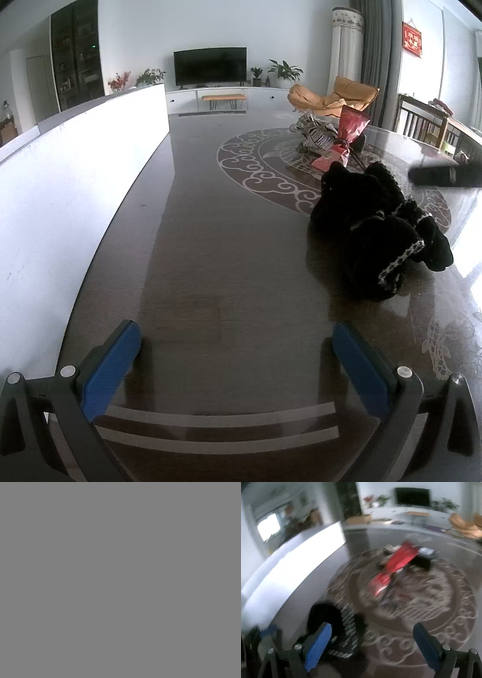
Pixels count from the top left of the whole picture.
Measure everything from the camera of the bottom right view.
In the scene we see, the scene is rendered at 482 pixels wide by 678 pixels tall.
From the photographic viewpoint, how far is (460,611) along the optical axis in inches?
5.53

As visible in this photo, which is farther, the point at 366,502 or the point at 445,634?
the point at 366,502

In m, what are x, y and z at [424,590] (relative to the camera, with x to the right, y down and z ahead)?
(0.128, 0.019, 0.198)

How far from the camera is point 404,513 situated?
2.162m

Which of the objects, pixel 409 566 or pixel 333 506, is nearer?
pixel 409 566

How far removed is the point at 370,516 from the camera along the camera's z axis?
8.350 ft

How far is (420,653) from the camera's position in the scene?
11.8 centimetres

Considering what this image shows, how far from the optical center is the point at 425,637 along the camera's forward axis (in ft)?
0.224

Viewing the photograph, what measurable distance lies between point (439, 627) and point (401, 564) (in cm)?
13.1

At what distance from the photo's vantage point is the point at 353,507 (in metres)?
2.731

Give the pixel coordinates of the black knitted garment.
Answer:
[333,624]

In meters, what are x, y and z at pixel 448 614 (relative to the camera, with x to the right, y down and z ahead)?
(0.154, 0.058, 0.146)

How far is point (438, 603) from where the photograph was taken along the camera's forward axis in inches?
6.63

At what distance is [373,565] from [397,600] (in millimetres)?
133

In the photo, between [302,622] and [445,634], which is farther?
[302,622]

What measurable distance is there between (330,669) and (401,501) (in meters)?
2.975

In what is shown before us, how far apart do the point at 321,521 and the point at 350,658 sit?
12.584 feet

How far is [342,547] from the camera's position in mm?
447
